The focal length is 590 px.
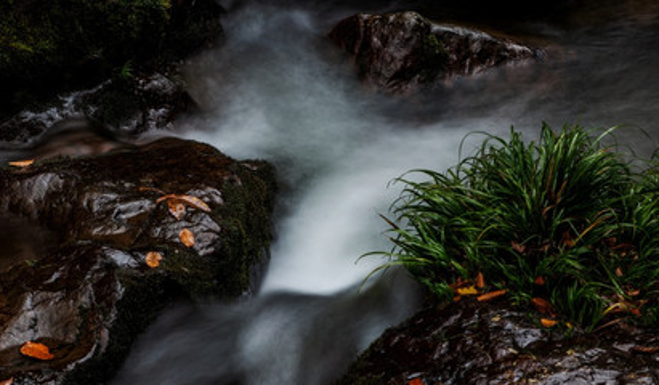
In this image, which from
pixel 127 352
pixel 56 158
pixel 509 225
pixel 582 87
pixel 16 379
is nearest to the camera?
pixel 16 379

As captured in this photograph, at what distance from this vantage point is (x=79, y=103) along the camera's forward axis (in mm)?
5807

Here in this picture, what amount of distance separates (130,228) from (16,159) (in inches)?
79.2

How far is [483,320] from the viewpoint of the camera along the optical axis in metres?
3.54

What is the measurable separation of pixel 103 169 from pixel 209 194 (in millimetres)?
976

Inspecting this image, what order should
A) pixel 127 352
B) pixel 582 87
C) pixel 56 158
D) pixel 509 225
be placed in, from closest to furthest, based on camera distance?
pixel 127 352, pixel 509 225, pixel 56 158, pixel 582 87

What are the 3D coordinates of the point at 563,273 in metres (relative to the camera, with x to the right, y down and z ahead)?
(1.42, 0.50, 3.73)

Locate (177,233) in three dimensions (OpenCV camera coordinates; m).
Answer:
(-1.02, 0.27, 3.86)

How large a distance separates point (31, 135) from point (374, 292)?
3611 mm

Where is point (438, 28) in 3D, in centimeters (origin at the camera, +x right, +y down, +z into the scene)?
(121, -185, 685)

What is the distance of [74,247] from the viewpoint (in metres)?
3.58

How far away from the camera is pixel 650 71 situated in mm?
6757

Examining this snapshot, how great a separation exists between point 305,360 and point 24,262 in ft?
6.37

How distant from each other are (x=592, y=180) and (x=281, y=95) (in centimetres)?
388

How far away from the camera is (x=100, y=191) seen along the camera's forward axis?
164 inches

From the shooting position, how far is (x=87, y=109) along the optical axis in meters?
5.82

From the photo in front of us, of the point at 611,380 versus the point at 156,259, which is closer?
the point at 611,380

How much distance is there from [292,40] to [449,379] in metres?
5.51

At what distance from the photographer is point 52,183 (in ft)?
14.3

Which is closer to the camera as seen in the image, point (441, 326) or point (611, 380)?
point (611, 380)

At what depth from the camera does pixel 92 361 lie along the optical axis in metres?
3.03

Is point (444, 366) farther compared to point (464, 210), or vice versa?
point (464, 210)

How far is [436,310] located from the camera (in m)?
3.82
